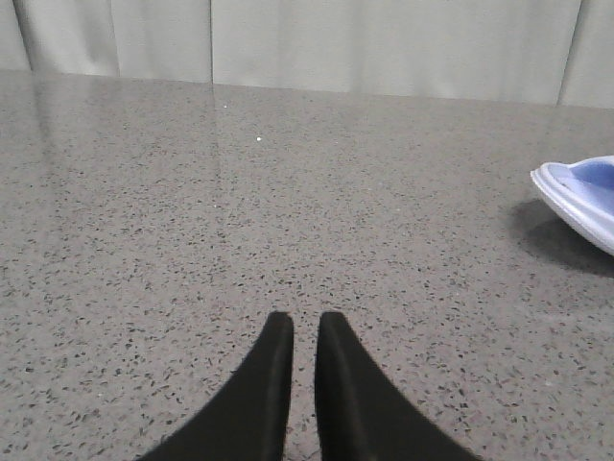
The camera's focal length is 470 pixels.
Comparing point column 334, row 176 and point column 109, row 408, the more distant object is point column 334, row 176.
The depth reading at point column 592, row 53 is 56.0 cm.
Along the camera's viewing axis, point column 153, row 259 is 26.1 cm out.
